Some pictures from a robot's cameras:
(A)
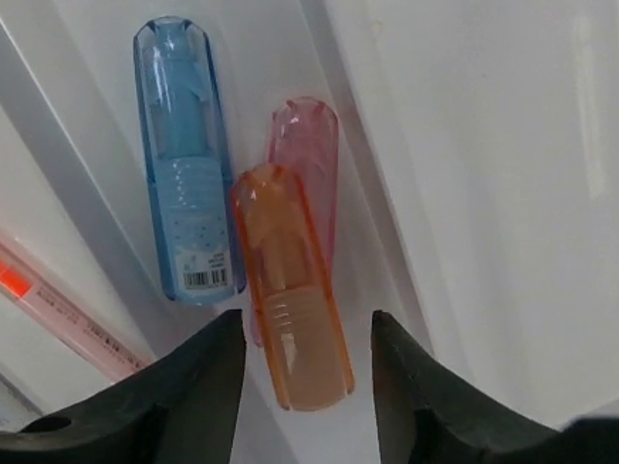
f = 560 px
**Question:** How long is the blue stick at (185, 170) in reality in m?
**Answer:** about 0.084 meters

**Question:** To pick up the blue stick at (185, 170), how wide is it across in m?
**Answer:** about 0.024 meters

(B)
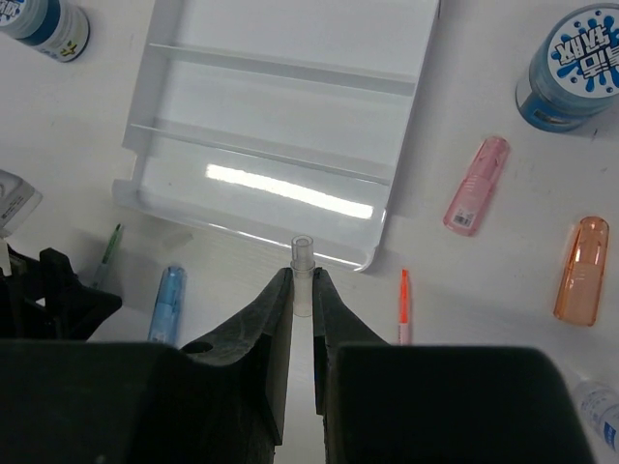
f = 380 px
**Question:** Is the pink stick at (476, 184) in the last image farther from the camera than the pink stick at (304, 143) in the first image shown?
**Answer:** yes

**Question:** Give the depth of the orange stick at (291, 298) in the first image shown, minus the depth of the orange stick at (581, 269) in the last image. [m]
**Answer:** -0.116 meters

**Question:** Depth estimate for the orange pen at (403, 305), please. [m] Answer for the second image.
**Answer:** about 0.327 meters

